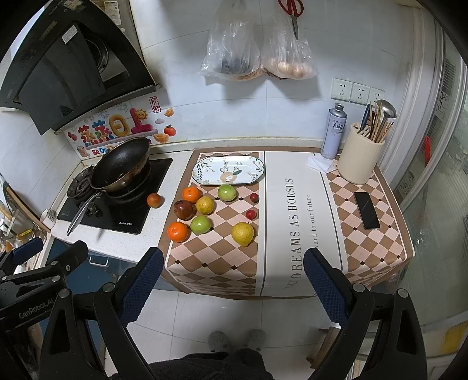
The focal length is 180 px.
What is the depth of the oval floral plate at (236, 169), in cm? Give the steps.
Actual span: about 28.0 cm
Edges: (192, 170), (264, 169)
Span in the image = sqrt((264 - 192)^2 + (170 - 169)^2) = 72 px
Distance from the camera = focal length * actual span / span in the image = 180 * 28.0 / 72 = 70.0 cm
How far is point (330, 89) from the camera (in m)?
0.532
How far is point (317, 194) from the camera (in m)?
0.592
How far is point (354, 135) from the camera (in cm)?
48.9
